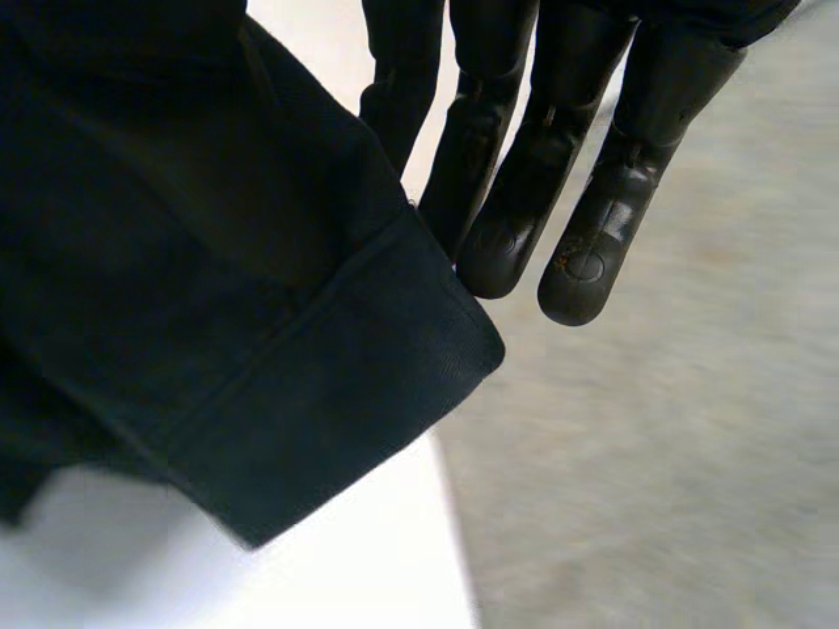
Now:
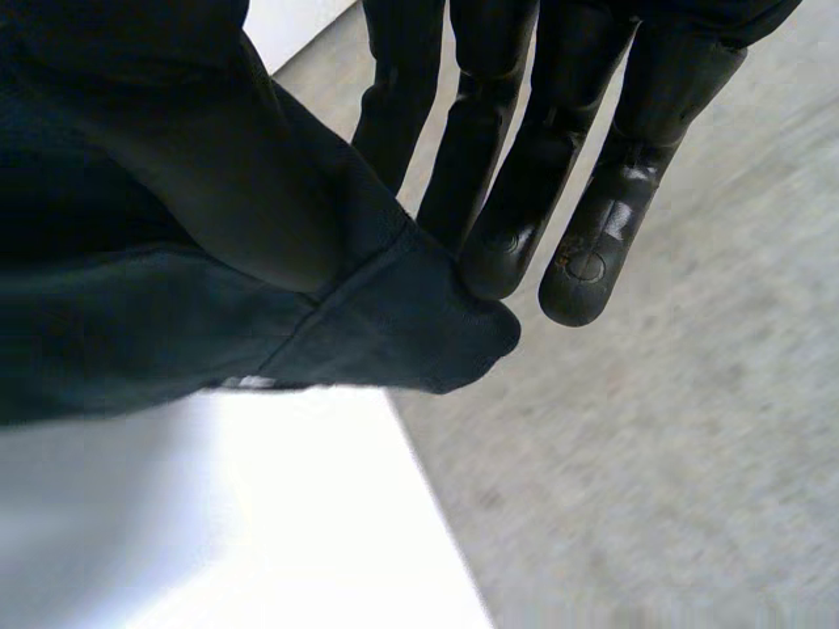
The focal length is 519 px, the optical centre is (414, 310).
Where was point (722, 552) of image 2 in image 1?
out of view
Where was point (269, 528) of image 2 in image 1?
out of view
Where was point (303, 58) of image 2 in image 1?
hidden
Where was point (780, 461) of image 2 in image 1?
out of view
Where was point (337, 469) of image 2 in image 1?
out of view
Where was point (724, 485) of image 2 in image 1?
out of view
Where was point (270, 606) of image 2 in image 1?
out of view
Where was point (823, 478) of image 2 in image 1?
out of view
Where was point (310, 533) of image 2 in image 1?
out of view
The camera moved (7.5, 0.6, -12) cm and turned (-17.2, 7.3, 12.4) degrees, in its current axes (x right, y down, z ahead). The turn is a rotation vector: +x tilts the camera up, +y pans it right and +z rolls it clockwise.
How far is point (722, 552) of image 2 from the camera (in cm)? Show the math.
Match in image 1: out of view, so can't triangulate
Depth by eye ≈ 55.8 cm
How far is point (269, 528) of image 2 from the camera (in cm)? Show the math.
Match in image 1: out of view, so can't triangulate
Depth by eye ≈ 41.9 cm
